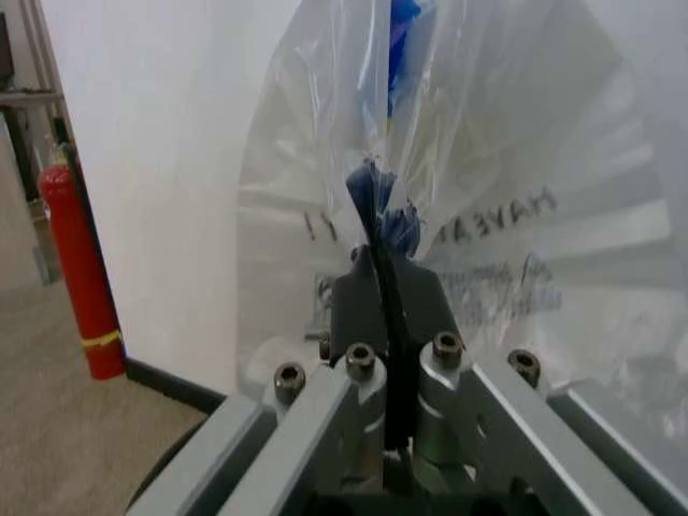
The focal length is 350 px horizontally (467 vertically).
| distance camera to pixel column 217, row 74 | 560mm |
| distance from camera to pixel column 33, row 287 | 1559mm |
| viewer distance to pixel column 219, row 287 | 676mm |
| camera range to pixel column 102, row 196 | 790mm |
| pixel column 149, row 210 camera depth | 720mm |
